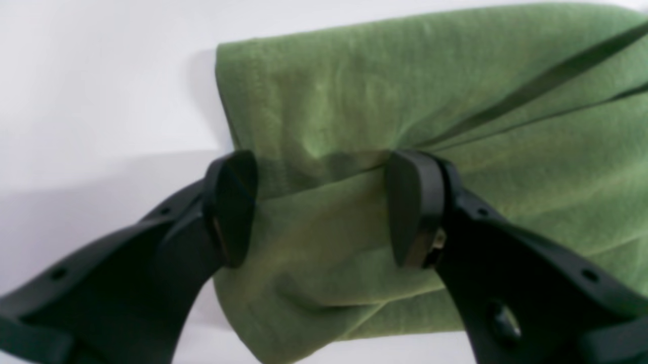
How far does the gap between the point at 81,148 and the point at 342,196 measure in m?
0.135

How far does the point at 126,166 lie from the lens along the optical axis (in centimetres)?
13.8

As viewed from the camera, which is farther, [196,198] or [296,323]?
[296,323]

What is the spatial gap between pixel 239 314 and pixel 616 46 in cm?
18.1

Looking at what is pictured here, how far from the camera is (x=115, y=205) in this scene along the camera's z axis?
144mm

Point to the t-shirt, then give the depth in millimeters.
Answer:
(405, 101), 103 millimeters

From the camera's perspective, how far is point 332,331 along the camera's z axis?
0.384 ft

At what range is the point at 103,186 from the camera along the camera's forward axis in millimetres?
142

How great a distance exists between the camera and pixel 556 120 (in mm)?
100

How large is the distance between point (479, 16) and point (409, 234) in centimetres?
9.1

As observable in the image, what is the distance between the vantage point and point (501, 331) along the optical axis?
0.067m

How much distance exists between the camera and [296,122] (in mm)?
106

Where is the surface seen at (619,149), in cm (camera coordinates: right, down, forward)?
(10.5, -1.3, 9.8)

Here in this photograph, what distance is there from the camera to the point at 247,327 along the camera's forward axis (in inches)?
4.68

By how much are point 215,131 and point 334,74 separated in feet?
0.208

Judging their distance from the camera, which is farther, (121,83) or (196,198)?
(121,83)

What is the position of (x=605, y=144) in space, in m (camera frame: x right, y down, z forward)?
(0.100, -0.015, 0.098)
